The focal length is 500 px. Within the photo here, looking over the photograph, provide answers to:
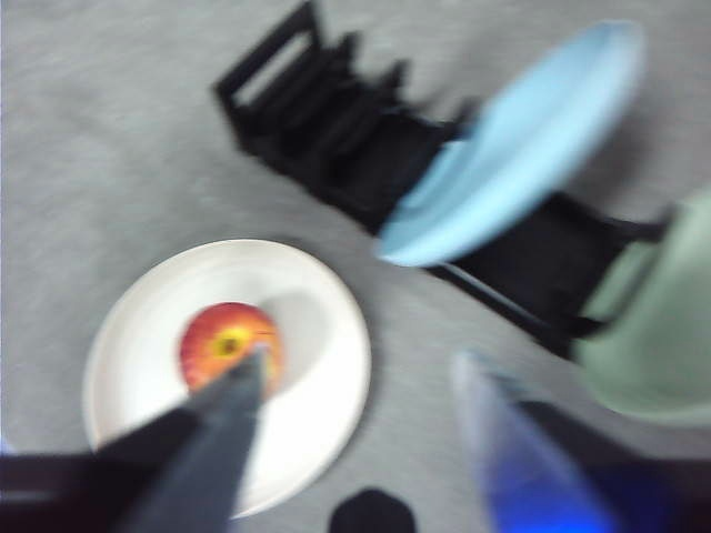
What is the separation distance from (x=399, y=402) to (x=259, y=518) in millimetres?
126

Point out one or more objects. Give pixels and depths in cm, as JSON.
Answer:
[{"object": "plate", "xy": [133, 333], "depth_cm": 38.3}]

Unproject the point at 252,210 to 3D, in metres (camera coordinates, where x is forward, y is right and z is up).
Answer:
(0.440, -0.098, 0.048)

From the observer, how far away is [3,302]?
1.377ft

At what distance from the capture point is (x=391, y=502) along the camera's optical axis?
0.349 meters

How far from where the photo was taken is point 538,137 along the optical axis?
23.8 centimetres

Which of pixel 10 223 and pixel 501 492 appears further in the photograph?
pixel 10 223

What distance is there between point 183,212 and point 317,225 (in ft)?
0.393

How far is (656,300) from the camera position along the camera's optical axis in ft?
1.153

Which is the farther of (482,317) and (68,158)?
(68,158)

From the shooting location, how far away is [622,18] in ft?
1.627

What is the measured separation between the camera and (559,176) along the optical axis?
0.250 metres

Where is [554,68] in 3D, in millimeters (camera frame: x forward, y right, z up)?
(303, 115, 119)

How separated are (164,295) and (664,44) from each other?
510mm

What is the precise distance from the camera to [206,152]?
46.5 cm

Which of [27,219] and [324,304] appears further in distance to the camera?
[27,219]

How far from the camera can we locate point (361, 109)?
0.381 meters

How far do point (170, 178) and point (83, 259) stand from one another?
3.98 inches
